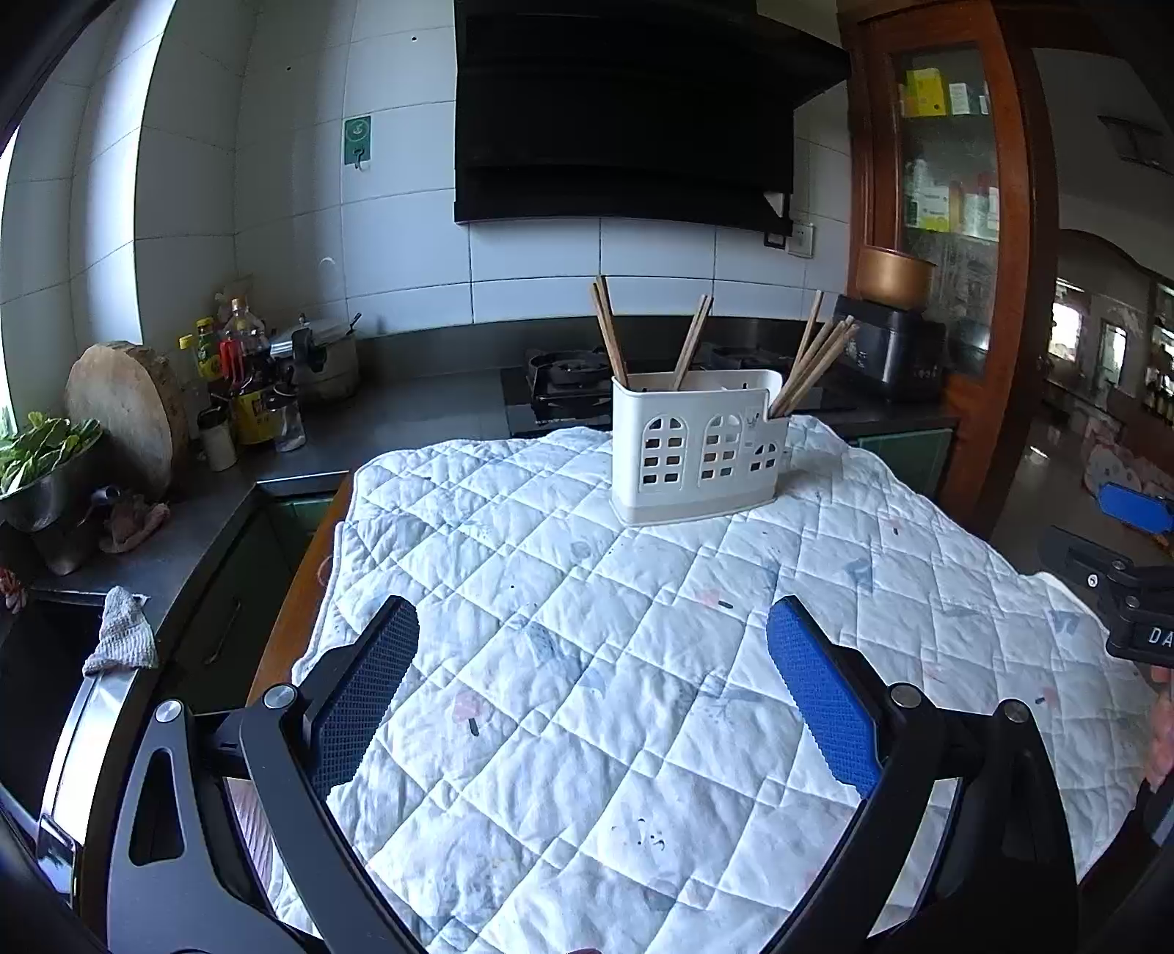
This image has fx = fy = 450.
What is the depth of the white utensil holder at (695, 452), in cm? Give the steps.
Actual size ≈ 15.6 cm
Edge pixels: (697, 371), (701, 517)
Size in pixels = √((701 - 697)² + (517 - 371)²) = 146 px
Distance from the camera = focal length · actual size / size in pixels = 450 · 15.6 / 146 = 48.1 cm
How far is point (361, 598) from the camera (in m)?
0.358
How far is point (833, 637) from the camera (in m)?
0.314
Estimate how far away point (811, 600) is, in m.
0.354
